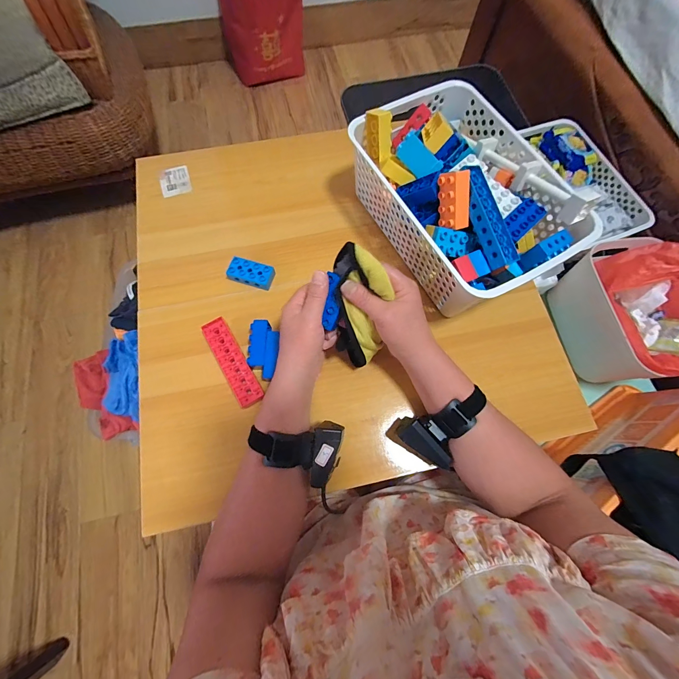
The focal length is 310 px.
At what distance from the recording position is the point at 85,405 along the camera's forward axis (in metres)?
0.624

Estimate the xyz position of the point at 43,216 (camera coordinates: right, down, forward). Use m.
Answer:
(-1.038, -0.432, 1.087)

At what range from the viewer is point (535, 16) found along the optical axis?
791 millimetres

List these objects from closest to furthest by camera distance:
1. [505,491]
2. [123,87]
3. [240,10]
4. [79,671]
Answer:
[505,491]
[79,671]
[123,87]
[240,10]

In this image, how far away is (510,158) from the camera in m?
0.443

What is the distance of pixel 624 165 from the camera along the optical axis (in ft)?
2.207

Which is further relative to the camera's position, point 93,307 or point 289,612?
point 93,307

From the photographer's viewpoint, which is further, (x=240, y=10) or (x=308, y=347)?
(x=240, y=10)

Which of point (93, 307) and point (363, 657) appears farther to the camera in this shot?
point (93, 307)

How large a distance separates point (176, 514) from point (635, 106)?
41.70 inches

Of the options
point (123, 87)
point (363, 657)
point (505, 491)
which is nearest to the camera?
point (363, 657)

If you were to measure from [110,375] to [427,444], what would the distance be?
0.652m

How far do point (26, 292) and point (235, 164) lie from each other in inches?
36.91

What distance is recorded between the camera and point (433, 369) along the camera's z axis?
13.92 inches

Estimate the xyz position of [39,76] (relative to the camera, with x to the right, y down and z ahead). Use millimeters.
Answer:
(-705, -618, 729)

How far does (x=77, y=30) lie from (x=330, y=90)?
36.71 inches

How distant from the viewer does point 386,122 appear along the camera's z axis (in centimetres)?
41.2

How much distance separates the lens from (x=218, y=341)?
1.391 feet

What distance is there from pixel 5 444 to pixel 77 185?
757mm

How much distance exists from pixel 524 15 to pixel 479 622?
4.172 ft

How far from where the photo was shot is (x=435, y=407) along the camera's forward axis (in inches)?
14.40

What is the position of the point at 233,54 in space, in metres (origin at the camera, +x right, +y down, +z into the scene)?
(-0.439, -1.179, 1.284)

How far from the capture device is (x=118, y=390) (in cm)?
63.0
